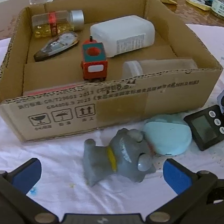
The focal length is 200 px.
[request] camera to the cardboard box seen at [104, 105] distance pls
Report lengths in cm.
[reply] Maybe 19.9cm.
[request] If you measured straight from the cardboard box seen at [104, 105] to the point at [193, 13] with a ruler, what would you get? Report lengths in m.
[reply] Best guess: 0.452m.
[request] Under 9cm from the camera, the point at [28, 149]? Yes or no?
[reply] No.
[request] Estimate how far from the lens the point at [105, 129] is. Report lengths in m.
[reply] Approximately 0.236m.
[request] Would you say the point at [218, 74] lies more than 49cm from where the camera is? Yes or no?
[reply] No.
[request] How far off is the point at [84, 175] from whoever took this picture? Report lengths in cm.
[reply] It's roughly 20.2cm from the lens.
